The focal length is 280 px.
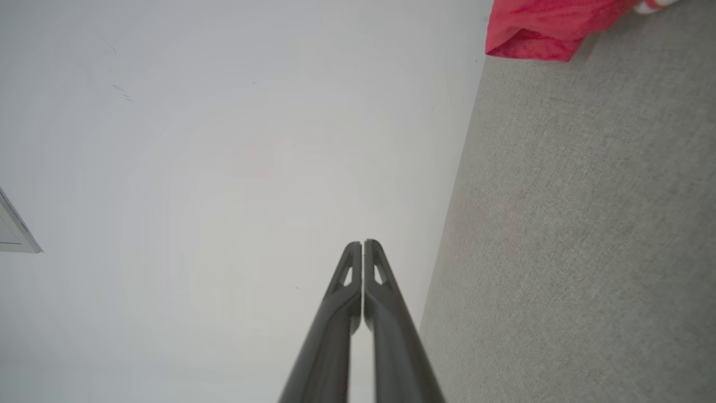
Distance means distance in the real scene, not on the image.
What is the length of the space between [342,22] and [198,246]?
0.542m

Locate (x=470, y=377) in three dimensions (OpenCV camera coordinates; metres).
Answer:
(0.132, 0.206, 0.319)

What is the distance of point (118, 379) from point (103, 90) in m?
0.796

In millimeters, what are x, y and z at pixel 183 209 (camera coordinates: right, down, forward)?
(-364, 17, 580)

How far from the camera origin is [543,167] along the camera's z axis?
0.209 meters

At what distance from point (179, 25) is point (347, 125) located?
1.038ft

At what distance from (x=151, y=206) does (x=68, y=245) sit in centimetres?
22.1

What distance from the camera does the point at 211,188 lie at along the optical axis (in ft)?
1.851

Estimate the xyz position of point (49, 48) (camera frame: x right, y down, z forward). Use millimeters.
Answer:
(-513, -254, 434)

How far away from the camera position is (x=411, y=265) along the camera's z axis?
0.659 meters

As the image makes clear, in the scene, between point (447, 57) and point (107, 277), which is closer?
point (447, 57)

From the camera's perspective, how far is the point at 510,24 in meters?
0.174

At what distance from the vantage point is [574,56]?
0.600 ft

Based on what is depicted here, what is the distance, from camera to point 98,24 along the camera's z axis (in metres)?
0.430

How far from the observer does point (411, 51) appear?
0.485 m

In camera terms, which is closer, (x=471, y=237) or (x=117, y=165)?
(x=471, y=237)

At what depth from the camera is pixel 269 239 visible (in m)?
0.619

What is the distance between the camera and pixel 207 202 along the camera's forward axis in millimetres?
577

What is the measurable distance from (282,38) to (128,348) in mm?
868

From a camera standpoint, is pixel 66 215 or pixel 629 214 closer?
pixel 629 214

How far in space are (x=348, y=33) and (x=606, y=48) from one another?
15.56 inches

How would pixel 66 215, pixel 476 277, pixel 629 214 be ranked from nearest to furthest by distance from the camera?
pixel 629 214
pixel 476 277
pixel 66 215

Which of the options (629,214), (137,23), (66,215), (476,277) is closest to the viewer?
(629,214)
